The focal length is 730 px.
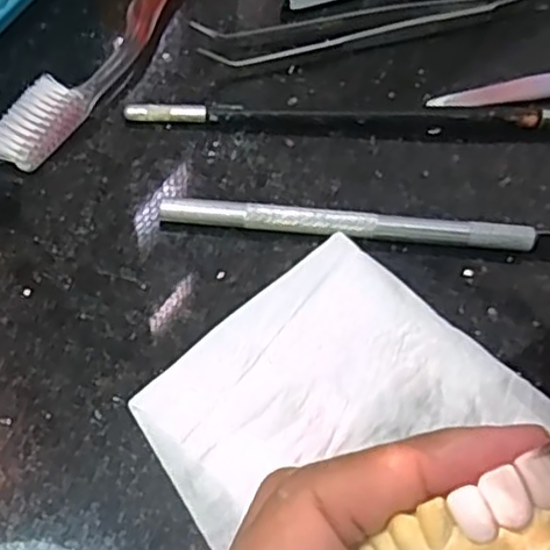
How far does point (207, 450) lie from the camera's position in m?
0.194

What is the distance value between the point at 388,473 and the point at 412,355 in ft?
0.261

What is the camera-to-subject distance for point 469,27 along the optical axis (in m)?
0.284

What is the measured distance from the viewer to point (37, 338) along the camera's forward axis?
0.210 metres

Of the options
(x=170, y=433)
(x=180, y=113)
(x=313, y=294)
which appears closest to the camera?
(x=170, y=433)

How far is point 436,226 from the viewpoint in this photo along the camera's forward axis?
0.774 ft

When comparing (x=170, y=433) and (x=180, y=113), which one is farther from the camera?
(x=180, y=113)

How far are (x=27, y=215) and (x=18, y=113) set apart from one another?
3.7 centimetres

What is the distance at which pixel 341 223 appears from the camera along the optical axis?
0.234 meters

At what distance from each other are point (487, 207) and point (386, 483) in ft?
0.441

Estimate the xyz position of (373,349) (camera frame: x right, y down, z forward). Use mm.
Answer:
(27, 21, 214)

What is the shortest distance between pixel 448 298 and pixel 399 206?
0.114 ft

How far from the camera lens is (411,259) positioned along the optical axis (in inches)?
9.29

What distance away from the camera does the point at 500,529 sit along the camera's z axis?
133mm

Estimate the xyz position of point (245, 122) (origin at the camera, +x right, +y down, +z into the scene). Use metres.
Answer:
(-0.011, -0.053, 0.255)

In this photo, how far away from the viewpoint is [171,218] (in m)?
0.231

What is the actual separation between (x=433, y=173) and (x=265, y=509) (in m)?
0.147

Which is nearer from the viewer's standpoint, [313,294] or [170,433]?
[170,433]

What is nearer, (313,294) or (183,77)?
(313,294)

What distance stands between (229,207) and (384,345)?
64mm

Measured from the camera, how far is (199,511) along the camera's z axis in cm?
18.7

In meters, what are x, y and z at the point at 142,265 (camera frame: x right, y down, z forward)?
(-0.043, -0.003, 0.226)

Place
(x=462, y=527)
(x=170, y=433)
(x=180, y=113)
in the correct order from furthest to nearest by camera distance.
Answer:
(x=180, y=113), (x=170, y=433), (x=462, y=527)
